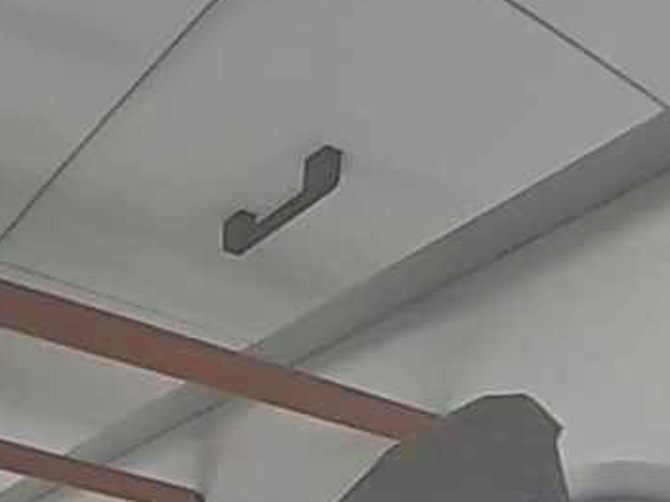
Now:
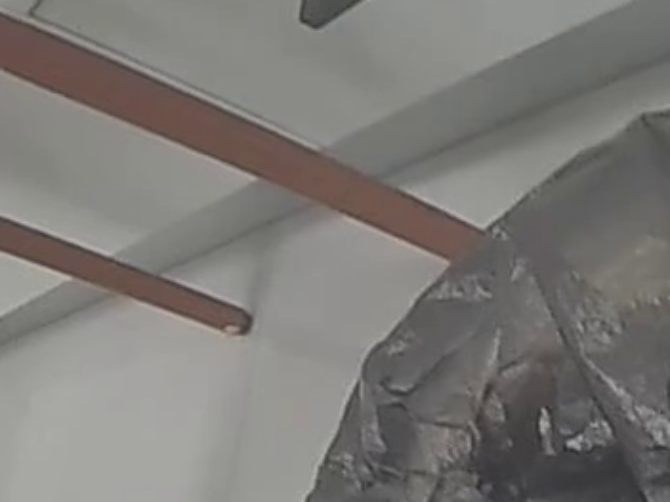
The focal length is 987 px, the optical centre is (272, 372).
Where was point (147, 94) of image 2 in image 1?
[100, 327]
